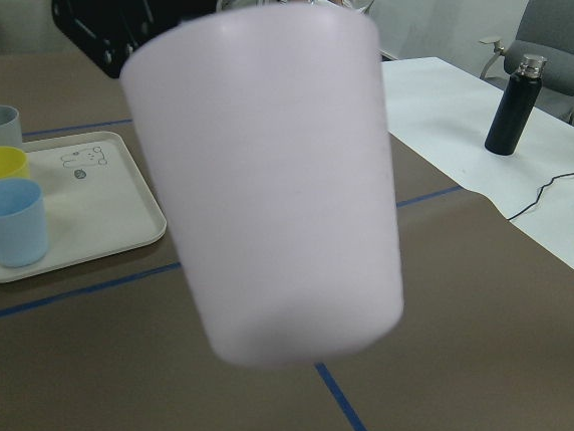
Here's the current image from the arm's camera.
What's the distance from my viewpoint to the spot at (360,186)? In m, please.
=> Roughly 0.146 metres.
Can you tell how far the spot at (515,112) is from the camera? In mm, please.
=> Roughly 1037 millimetres.
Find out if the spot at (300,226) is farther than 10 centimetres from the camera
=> Yep.
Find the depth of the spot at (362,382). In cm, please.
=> Roughly 47.0 centimetres.
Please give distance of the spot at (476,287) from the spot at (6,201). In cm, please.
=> Roughly 58.2 centimetres.
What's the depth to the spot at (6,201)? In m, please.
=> Roughly 0.549 metres.
